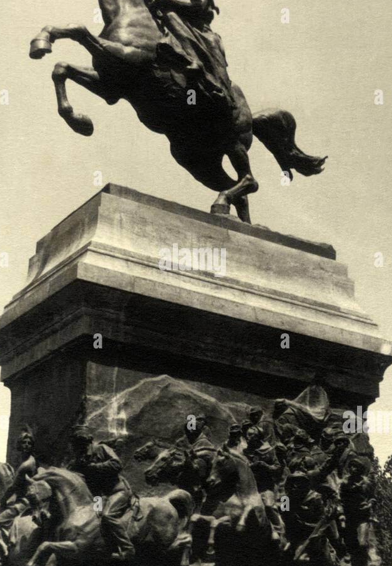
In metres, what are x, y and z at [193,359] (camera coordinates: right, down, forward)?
(-0.02, 0.78, 10.88)

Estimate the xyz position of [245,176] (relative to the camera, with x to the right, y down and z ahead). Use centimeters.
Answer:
(60, -131, 1323)

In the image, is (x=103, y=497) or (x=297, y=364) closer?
(x=103, y=497)

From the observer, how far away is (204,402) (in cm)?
1077

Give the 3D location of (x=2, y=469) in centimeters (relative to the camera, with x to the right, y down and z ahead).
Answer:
(-194, 187, 1075)

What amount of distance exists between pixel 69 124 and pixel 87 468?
439 cm

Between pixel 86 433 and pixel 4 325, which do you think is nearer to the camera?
pixel 86 433

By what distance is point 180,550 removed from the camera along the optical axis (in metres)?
9.82

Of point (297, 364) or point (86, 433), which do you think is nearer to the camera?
point (86, 433)

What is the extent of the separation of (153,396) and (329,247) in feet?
12.1

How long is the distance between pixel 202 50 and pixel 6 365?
435 cm

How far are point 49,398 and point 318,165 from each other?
5.21 metres

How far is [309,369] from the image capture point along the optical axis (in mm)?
11671

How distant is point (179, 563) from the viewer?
32.3 feet

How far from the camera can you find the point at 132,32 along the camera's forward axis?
1227 centimetres

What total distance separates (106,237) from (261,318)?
1.83m

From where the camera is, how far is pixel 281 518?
10.6 m

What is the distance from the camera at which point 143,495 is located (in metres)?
10.0

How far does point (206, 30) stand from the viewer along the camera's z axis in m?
13.2

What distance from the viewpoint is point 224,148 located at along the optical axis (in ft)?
43.5

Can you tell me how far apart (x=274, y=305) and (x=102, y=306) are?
214cm
